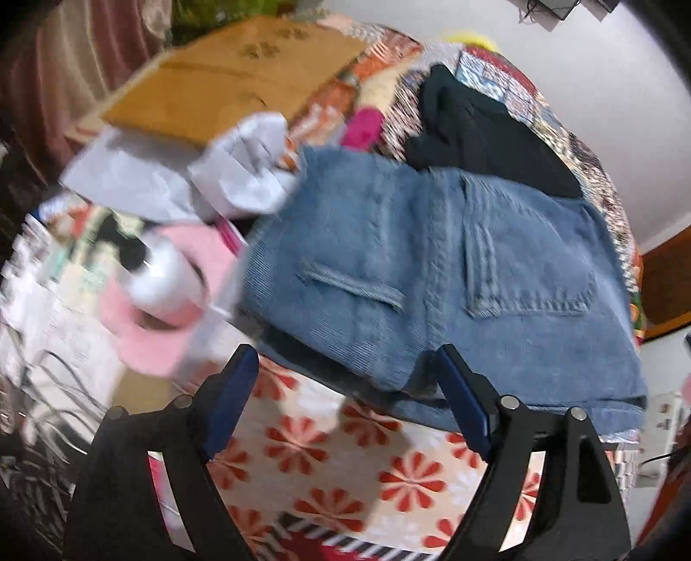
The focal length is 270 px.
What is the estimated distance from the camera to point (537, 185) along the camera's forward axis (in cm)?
25.6

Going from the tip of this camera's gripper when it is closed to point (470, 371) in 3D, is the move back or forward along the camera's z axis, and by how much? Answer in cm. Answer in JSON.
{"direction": "back", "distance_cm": 4.4}

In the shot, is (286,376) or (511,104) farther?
(511,104)

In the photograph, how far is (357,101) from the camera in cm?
31.8

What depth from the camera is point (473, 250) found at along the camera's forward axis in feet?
0.49

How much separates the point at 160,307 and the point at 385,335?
0.628 ft

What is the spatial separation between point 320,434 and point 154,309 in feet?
0.56

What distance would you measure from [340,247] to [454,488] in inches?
6.05

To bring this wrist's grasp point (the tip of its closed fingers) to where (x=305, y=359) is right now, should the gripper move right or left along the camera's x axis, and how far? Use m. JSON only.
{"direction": "left", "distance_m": 0.025}

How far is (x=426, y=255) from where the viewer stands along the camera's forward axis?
146mm

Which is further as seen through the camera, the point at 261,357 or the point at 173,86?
the point at 173,86

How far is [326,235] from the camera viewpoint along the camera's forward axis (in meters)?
0.14

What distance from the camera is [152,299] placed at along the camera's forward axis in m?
0.18

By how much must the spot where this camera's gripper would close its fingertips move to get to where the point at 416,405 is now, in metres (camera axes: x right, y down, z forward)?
(0.042, 0.041, 0.011)

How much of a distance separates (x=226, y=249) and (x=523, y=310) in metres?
0.27

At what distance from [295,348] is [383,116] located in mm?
284

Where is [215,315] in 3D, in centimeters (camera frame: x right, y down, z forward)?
(-10.9, 3.0, 20.0)

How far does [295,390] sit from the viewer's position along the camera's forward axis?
0.502 ft

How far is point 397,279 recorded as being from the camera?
140 mm

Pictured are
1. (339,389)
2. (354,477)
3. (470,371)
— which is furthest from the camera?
(339,389)

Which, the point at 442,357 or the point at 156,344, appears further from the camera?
the point at 156,344

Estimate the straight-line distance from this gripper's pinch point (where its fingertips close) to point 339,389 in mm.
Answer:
43

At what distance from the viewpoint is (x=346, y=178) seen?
161 mm

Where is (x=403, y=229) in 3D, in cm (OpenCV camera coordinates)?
(3.4, -2.9, 15.6)

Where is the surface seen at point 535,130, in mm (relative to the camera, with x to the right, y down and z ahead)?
(413, -323, 403)

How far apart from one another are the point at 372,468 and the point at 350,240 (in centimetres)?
13.1

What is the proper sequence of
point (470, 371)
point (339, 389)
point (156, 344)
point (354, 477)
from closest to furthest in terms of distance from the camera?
1. point (470, 371)
2. point (354, 477)
3. point (339, 389)
4. point (156, 344)
